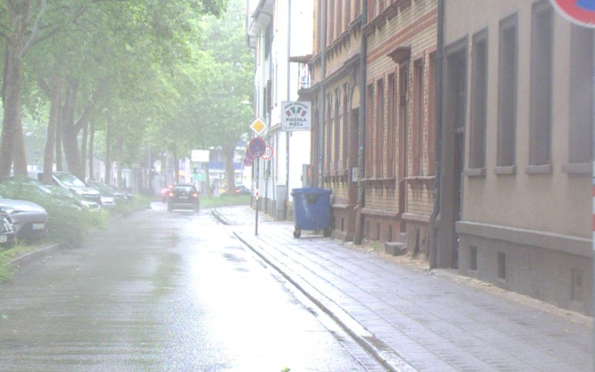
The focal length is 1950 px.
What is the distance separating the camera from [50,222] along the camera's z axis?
41.4 metres

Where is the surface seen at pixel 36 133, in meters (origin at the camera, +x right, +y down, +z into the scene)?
(-8.83, -1.78, 65.63)

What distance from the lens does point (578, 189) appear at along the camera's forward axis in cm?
2154

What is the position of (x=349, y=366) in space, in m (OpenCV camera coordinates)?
(0.42, 1.44, 15.63)

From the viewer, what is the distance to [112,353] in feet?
52.8

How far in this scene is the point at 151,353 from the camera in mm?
16198

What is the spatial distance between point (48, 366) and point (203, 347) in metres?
2.18

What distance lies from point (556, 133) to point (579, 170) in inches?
65.8

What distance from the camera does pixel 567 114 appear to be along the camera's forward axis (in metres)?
23.4

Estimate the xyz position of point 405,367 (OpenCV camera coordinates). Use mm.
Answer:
(845, 1406, 15326)

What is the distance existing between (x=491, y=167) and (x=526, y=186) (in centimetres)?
243

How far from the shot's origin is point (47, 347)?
16472 mm

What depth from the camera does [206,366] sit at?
49.7 ft

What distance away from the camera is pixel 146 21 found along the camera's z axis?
198 ft

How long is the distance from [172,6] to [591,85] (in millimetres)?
39128

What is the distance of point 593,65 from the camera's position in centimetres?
2101

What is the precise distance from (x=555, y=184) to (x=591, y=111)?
2.27 metres
